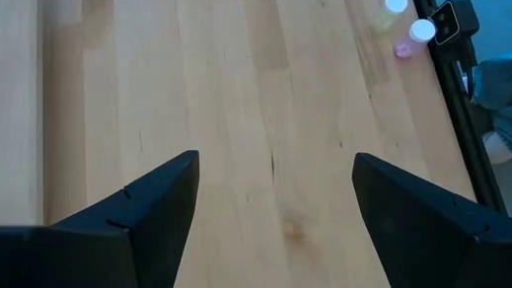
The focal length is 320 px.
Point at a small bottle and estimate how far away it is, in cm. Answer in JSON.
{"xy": [410, 44], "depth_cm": 40.9}
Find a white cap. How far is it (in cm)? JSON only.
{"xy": [421, 28], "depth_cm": 37.1}
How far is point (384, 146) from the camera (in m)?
0.400
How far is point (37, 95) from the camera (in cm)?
39.3
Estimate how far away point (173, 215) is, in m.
0.078
